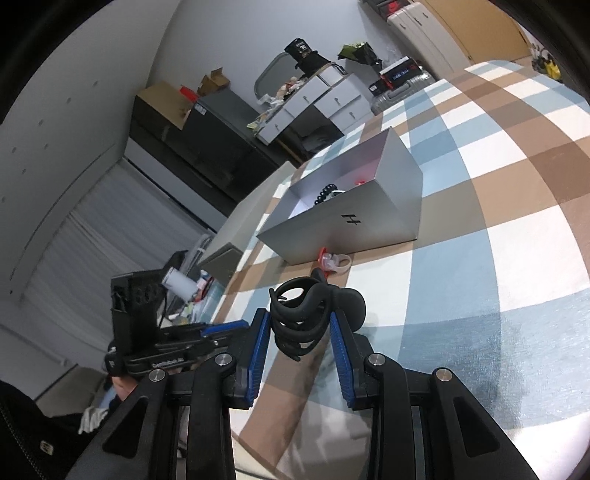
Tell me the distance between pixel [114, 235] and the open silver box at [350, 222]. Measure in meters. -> 3.62 m.
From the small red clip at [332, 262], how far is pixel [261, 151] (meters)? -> 1.99 m.
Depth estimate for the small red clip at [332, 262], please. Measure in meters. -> 0.22 m.
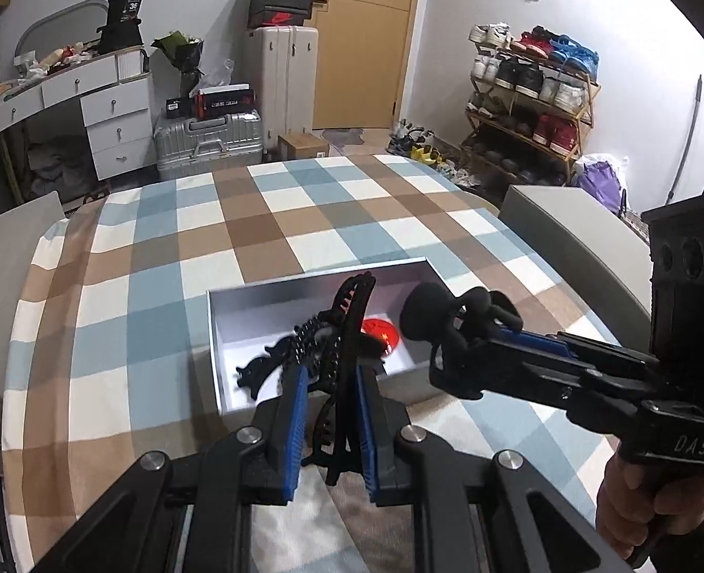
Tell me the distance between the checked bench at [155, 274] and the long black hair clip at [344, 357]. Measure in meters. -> 0.28 m.
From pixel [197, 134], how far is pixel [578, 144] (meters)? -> 1.67 m.
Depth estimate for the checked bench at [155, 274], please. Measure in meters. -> 0.30 m.
